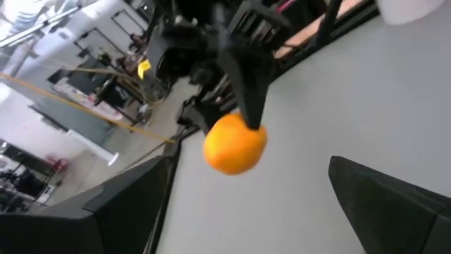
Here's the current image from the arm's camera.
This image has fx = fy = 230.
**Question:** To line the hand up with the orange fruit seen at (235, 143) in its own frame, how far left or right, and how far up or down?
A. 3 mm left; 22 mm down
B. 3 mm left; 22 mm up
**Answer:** A

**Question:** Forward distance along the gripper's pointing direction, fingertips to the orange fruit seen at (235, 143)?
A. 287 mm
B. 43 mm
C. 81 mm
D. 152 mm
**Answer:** C

